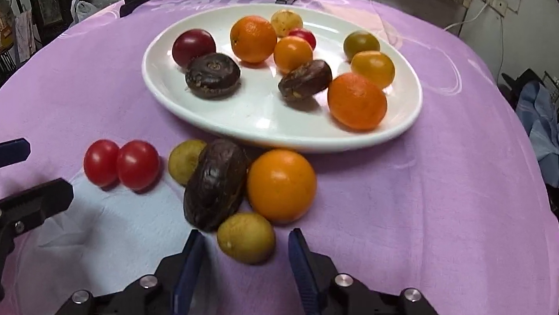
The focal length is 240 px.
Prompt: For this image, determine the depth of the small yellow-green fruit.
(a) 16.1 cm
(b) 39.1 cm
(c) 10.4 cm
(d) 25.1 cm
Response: c

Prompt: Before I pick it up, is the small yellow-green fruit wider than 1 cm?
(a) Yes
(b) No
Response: a

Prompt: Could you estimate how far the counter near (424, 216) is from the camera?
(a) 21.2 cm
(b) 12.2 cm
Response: b

